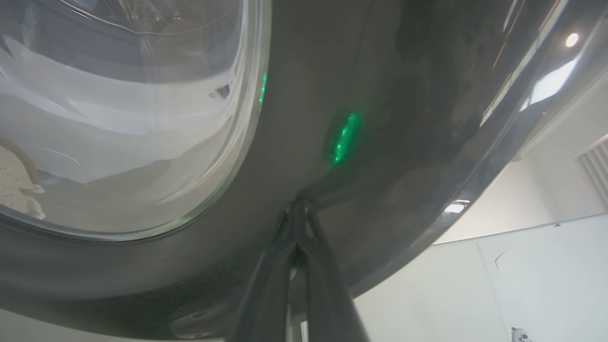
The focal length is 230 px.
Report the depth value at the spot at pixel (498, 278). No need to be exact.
About 112 centimetres.
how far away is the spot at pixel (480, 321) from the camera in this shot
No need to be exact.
Its depth is about 103 centimetres.
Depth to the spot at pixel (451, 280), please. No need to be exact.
Estimated at 114 centimetres.
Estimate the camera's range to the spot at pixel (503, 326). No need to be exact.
The spot at pixel (503, 326) sits about 101 centimetres away.
